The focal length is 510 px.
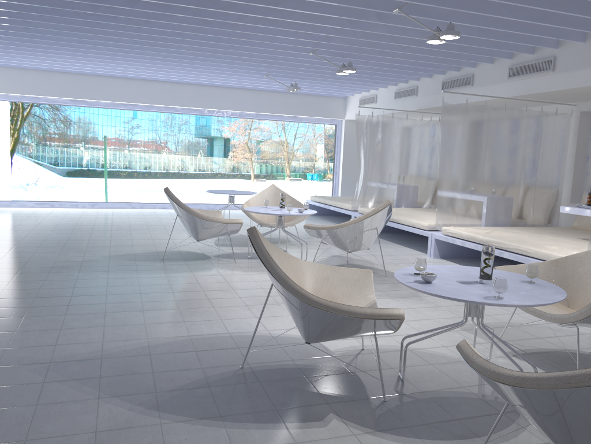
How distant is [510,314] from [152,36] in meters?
5.08

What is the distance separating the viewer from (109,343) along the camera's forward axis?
297 centimetres

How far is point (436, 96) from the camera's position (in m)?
7.84

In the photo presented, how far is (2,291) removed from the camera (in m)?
3.92

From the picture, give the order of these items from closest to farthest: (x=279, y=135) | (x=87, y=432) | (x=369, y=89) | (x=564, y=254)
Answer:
1. (x=87, y=432)
2. (x=564, y=254)
3. (x=369, y=89)
4. (x=279, y=135)

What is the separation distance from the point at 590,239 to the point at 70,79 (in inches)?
339

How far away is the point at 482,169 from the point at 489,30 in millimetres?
1675

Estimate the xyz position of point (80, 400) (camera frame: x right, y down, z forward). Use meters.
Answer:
(-0.96, 0.80, 2.28)

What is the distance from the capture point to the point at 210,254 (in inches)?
227

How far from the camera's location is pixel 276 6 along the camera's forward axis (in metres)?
4.61

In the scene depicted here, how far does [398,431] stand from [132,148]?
10370 mm

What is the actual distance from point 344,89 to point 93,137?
5507 millimetres

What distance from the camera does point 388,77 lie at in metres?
8.12

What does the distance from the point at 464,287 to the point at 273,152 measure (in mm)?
10246

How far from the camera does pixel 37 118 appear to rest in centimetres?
1068

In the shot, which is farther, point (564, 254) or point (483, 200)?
point (483, 200)

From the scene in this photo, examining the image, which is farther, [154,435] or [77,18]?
[77,18]

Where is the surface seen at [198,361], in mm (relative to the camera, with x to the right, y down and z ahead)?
(-528, 754, 2780)

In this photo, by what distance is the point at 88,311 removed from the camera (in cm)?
354

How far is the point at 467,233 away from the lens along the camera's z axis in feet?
18.4

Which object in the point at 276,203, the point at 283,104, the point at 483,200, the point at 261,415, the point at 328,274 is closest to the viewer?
the point at 261,415

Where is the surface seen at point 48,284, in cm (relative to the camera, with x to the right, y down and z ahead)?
(-202, 51, 420)

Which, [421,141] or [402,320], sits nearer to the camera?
[402,320]
